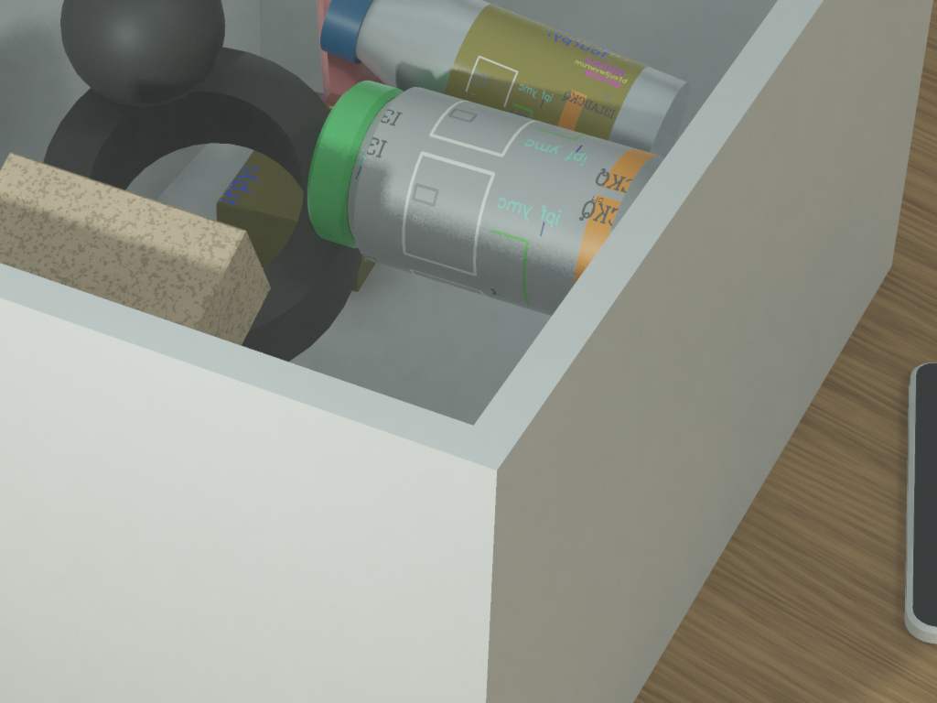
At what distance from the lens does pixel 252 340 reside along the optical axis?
1038 mm

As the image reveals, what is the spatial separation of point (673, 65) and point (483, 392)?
0.513 ft

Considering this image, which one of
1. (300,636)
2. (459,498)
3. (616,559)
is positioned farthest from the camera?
(616,559)

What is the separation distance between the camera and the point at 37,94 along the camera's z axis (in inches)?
44.02

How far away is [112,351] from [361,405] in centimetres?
7.7

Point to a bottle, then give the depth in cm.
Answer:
(509,67), 102.8 cm

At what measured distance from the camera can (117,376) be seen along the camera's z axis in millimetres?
854

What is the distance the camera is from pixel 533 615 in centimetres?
88.6

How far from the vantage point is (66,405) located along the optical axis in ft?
2.860

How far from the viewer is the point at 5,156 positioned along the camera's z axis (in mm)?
1109

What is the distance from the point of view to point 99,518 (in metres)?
0.897

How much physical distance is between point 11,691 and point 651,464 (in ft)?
0.724

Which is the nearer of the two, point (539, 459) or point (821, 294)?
point (539, 459)

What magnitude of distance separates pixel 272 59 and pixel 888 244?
0.281 meters

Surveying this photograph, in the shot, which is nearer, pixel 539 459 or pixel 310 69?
pixel 539 459

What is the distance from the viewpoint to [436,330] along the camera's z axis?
46.61 inches

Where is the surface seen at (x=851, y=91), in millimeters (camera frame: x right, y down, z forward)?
(136, -92, 1061)

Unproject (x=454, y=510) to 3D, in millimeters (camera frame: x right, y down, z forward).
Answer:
(-4, 44, 825)
